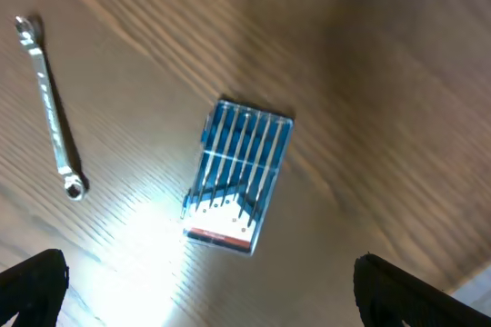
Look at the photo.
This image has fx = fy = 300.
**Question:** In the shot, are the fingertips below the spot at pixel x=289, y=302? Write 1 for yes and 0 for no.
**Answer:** 0.

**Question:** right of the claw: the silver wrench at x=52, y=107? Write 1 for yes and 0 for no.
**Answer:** 0

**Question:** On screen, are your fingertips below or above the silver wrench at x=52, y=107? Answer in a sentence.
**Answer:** In the photo, the fingertips are below the silver wrench at x=52, y=107.

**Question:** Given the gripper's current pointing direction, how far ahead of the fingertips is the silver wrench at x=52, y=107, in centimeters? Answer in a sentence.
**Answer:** The remaining forward travel before the fingers are even with the silver wrench at x=52, y=107 is 19.3 centimeters.

